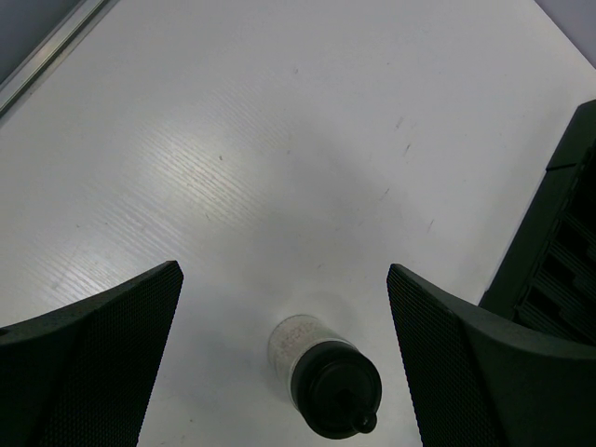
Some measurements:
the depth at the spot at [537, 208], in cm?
41.1 cm.
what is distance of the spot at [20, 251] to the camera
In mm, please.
294 mm.
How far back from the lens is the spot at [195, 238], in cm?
32.9 cm.
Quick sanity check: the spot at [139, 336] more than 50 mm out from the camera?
Yep.
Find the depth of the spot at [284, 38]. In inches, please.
13.9 in.
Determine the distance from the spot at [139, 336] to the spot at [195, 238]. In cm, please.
22.2 cm.
